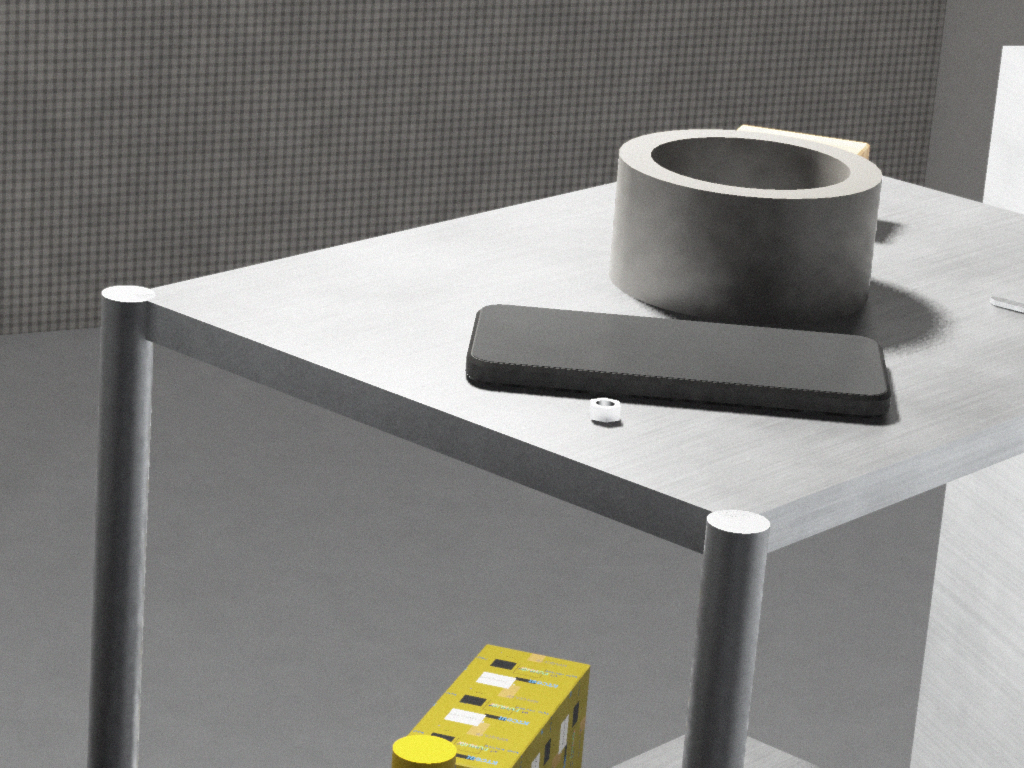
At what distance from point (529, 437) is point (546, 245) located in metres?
0.224

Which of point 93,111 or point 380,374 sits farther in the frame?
point 93,111

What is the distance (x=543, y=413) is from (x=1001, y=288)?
259mm

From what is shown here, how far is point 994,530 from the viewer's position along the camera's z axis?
1836 millimetres

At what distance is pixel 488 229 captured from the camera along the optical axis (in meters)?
1.200

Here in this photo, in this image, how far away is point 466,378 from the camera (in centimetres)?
102.3

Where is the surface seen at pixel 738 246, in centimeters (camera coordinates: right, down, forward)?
(8.3, -5.0, 109.8)

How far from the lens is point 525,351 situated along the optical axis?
1029 millimetres

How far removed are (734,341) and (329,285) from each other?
0.517 ft

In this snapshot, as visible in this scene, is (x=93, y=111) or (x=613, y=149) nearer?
(x=93, y=111)

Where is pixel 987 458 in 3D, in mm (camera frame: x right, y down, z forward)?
(161, 25, 1020)

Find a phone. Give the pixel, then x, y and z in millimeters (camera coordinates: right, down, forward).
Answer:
(678, 361), at (57, -8, 1031)

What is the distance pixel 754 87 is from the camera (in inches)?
218.17

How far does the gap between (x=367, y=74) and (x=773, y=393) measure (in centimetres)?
420.4

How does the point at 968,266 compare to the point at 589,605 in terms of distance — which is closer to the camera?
the point at 968,266

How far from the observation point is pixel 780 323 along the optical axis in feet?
3.636

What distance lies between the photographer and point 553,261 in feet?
3.819

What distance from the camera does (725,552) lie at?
0.908 metres
